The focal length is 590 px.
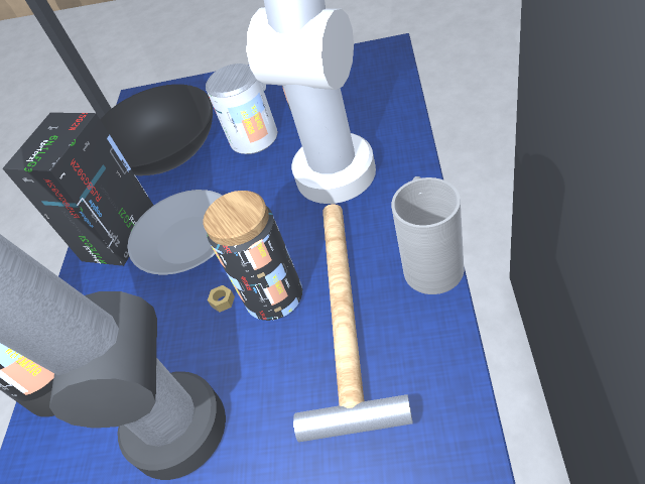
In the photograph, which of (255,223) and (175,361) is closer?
(255,223)

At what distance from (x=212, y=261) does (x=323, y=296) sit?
16.2 cm

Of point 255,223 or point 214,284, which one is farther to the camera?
point 214,284

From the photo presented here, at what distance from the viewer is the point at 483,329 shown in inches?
57.55

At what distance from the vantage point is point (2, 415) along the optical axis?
1.61 m

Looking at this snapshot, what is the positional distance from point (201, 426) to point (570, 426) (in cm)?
81.7

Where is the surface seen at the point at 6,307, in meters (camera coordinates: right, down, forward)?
(-0.205, 0.042, 0.391)

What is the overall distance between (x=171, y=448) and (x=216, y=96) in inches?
17.93

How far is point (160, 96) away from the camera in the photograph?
0.94 meters

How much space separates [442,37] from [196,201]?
182.1 cm

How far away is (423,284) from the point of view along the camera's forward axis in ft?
2.08

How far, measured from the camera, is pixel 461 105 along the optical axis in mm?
2036

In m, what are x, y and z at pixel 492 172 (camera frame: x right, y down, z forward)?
(0.527, -0.214, 1.798)

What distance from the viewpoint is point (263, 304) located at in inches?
25.10

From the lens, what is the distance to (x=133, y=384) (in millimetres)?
453

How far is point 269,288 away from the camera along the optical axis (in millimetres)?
621

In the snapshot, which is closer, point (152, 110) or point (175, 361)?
point (175, 361)
